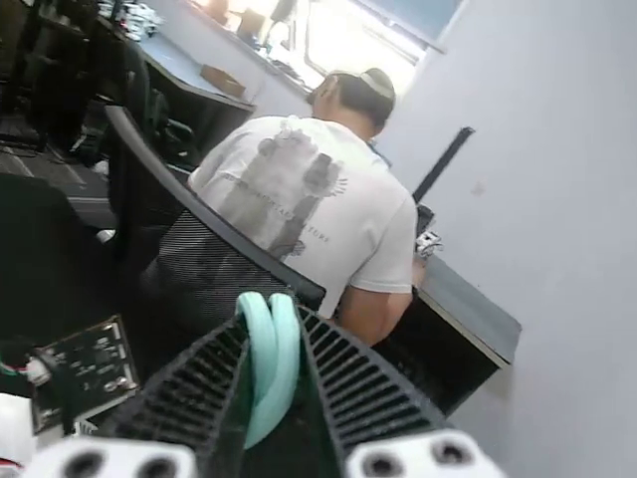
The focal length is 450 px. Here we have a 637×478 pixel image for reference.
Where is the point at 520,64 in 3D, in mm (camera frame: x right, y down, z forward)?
(857, -700, 1870)

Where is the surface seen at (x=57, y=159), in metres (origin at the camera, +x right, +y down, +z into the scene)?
(-1.165, -0.340, 2.075)

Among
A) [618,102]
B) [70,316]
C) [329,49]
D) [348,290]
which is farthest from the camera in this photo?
[329,49]

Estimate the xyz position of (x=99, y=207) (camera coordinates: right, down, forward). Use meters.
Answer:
(-0.890, -0.111, 1.894)

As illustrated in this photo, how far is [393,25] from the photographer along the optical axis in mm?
2117

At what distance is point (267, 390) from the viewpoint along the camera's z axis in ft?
0.372

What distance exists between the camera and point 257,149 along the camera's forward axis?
0.802m

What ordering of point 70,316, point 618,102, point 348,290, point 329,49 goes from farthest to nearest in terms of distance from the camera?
point 329,49 → point 618,102 → point 348,290 → point 70,316

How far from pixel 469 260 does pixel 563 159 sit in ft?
1.796

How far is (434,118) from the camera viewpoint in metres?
2.046

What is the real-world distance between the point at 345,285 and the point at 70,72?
1.848 meters

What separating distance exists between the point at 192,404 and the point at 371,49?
2295mm

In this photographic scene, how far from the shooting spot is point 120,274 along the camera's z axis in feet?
2.285

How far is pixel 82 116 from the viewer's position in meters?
2.058

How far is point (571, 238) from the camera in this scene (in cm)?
178.7

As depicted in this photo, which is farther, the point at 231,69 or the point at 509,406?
the point at 231,69

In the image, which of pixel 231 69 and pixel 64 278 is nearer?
pixel 64 278

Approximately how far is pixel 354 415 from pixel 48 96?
2.418 m

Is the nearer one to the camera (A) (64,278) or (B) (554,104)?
(A) (64,278)

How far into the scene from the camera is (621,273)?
1680mm

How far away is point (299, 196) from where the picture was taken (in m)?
0.760

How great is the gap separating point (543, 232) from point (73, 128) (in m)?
2.116

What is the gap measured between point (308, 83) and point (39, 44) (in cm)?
119.8
